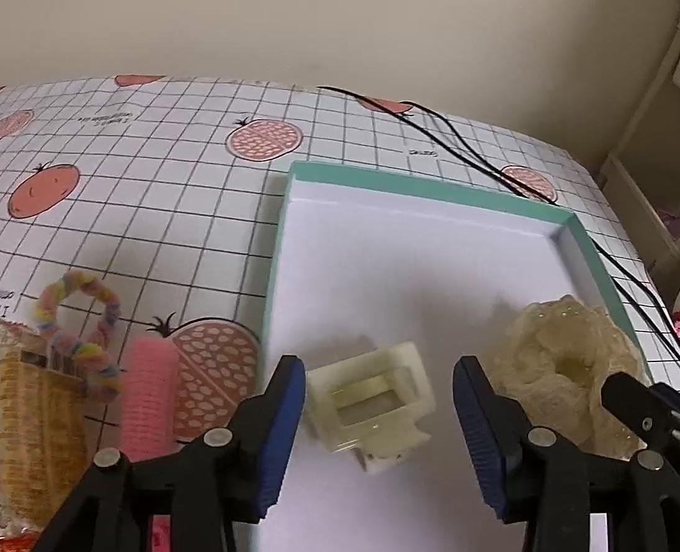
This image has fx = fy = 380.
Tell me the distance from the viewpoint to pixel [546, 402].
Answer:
6.4 inches
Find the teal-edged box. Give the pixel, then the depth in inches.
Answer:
[590, 254], 9.8 inches
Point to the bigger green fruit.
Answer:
not in view
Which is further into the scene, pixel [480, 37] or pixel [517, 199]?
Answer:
pixel [480, 37]
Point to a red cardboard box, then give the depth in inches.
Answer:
red cardboard box not found
